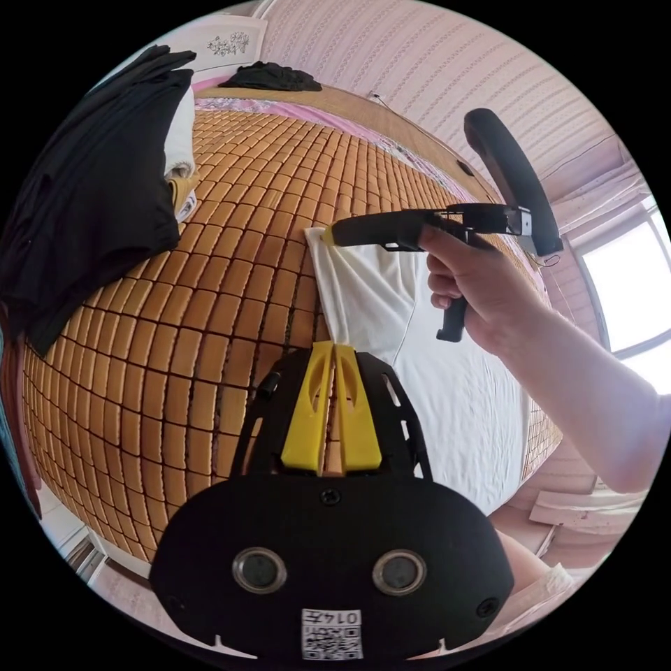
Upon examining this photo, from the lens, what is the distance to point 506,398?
28.8 cm

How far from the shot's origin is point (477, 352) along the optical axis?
0.889 feet

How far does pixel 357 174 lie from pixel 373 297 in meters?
0.24

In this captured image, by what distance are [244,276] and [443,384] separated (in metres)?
0.25

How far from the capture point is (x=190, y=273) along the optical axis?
14.1 cm

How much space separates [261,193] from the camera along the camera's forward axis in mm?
182

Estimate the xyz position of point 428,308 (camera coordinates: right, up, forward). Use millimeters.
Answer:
(118, 44, 241)

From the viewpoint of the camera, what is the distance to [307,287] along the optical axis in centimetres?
18.1

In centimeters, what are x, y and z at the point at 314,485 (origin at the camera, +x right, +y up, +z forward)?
(-0.7, -4.2, 4.8)

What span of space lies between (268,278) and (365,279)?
10.1 centimetres

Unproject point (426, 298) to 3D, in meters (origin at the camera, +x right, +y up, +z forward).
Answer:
(0.117, 0.058, 0.243)

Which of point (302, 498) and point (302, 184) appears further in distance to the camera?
point (302, 184)

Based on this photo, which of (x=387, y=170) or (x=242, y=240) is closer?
(x=242, y=240)

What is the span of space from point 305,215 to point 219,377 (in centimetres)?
19.0

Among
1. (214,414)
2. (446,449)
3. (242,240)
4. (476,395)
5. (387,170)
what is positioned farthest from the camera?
(387,170)

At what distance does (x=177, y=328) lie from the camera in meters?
0.13

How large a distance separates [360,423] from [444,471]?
222 millimetres

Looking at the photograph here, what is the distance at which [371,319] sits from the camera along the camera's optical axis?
0.650 feet

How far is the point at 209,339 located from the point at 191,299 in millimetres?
41

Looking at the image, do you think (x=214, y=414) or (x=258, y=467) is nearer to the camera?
(x=258, y=467)

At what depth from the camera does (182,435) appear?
4.44 inches

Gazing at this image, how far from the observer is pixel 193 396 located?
12.3 cm

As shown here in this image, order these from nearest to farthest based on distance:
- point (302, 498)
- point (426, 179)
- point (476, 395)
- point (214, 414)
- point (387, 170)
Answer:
point (302, 498) → point (214, 414) → point (476, 395) → point (387, 170) → point (426, 179)
